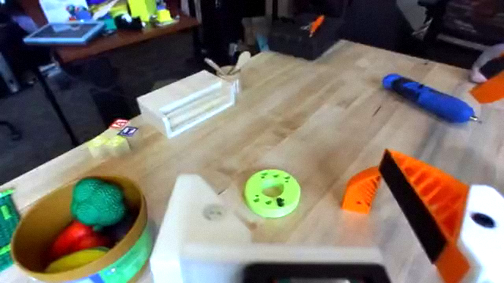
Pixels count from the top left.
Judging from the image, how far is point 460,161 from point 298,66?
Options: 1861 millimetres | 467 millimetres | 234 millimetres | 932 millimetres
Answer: 467 millimetres
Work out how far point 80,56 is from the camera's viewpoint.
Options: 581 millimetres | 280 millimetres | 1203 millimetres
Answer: 1203 millimetres
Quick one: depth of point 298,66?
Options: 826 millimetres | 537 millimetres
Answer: 826 millimetres
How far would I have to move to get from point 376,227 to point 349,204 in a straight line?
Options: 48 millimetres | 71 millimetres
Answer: 48 millimetres
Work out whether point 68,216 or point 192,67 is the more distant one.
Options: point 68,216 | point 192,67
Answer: point 192,67
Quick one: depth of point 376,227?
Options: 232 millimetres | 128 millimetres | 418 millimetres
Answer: 418 millimetres
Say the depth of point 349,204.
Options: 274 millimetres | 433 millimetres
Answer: 433 millimetres
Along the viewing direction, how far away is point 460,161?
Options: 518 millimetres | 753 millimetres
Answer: 518 millimetres
